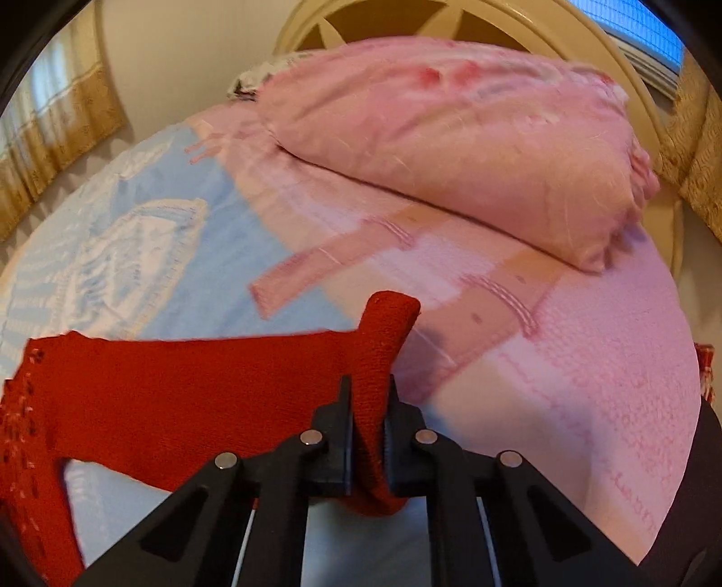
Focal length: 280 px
Prompt: Is pixel x=220, y=423 nearer to the camera than pixel x=363, y=172, or the other way round?
Response: pixel x=220, y=423

Prompt: Is pixel x=411, y=524 nearer to the camera than pixel x=153, y=293, or the other way round?
Response: pixel x=411, y=524

Prompt: Is pixel x=164, y=179 nearer to the camera than pixel x=207, y=267, or the other way round?
Response: pixel x=207, y=267

Prompt: What's the straight distance from pixel x=207, y=267 over to pixel x=363, y=172?
Response: 19.7 cm

Prompt: Pixel x=587, y=412 — depth?
Response: 12.2 cm

